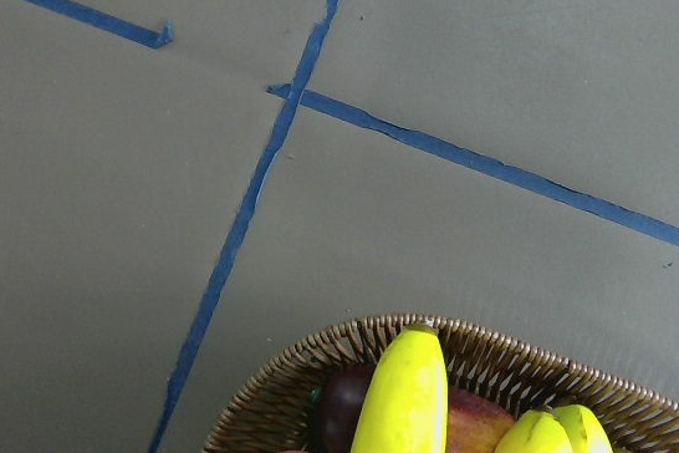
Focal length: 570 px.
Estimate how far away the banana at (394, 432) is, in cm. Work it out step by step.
True size ≈ 3.8 cm
Endpoints: (357, 426), (444, 441)
Apparent size = sqrt((444 - 357)^2 + (441 - 426)^2) = 88 px
Distance from the camera = focal length * true size / apparent size = 570 * 3.8 / 88 = 24.6 cm
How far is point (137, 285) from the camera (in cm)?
35.3
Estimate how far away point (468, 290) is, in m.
0.340
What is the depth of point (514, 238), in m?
0.340
